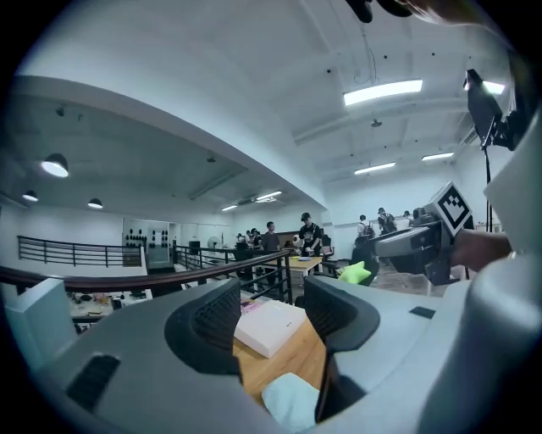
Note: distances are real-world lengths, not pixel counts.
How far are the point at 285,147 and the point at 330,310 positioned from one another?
2.733 m

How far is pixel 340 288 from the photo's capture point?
0.064 meters

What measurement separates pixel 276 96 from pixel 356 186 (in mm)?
4071

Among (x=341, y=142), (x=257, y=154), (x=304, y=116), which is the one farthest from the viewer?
(x=341, y=142)

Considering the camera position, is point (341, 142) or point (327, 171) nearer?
point (341, 142)

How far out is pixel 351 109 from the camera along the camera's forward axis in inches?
74.18

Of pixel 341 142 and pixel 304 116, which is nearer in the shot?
pixel 304 116

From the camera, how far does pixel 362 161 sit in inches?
140.16

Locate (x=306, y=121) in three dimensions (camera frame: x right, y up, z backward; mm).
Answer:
(755, 2056, -2386)

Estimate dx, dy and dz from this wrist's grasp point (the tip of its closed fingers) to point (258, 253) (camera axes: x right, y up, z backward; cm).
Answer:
(-23.2, -61.4, -204.7)

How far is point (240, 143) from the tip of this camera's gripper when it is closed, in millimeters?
1533

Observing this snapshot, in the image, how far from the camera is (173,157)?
9.125 feet

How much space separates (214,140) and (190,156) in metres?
2.633

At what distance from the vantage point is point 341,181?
14.835 ft

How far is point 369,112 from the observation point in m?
1.835

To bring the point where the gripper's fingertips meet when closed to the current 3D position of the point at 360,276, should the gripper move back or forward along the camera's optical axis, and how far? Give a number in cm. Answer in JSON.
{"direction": "forward", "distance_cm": 84.5}

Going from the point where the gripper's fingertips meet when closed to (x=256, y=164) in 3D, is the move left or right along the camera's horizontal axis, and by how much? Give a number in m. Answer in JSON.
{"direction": "left", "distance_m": 0.207}

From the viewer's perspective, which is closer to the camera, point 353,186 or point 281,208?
point 353,186

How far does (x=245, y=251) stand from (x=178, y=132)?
2095mm

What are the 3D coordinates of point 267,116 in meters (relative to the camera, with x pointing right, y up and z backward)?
(-0.081, 1.794, -1.982)

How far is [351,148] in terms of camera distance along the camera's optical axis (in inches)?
120.08

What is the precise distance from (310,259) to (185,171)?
14.254 ft

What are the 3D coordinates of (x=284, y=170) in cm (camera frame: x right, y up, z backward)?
(21.3, 76.3, -211.1)

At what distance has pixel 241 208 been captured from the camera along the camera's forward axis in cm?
649.5

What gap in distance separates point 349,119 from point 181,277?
3625 mm

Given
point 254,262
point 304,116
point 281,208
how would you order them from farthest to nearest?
point 281,208 → point 304,116 → point 254,262

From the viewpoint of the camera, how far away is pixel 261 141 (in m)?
1.695
